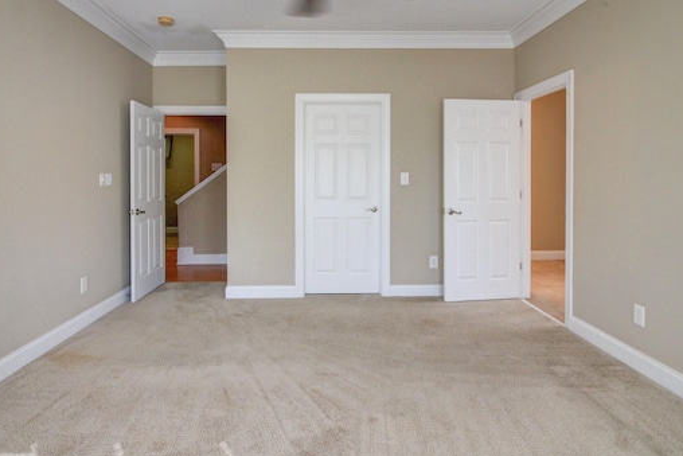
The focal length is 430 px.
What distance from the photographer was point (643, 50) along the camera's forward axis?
2.70 meters

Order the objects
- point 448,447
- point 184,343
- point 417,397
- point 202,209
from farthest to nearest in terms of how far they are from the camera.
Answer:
point 202,209 > point 184,343 > point 417,397 > point 448,447

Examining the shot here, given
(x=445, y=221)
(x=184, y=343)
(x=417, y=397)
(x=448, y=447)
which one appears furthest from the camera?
(x=445, y=221)

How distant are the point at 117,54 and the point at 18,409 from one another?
3180 mm

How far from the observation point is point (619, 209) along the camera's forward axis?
2.96 m

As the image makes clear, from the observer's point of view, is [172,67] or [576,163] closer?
[576,163]

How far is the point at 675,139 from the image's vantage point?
8.16 ft

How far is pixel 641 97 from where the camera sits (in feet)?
8.94

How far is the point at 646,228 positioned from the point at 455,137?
1.90m

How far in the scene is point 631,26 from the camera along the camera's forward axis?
110 inches

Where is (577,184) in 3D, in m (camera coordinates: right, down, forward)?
(1.83, -0.34, 3.43)

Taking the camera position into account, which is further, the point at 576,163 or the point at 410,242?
the point at 410,242

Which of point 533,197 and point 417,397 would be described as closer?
point 417,397

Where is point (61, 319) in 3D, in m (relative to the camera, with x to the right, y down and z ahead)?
(-2.12, 0.69, 3.25)

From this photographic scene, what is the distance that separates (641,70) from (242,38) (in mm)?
3313

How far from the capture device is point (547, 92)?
3.90 m

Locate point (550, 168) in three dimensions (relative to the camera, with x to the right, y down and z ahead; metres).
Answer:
(3.18, -0.91, 6.71)

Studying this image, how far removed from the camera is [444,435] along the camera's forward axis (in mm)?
2086

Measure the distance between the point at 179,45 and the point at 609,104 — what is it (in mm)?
4043

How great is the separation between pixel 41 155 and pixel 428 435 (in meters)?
3.04

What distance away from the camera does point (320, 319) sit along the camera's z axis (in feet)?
12.5

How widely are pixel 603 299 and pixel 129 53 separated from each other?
4.73 m

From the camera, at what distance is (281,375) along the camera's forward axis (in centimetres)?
270
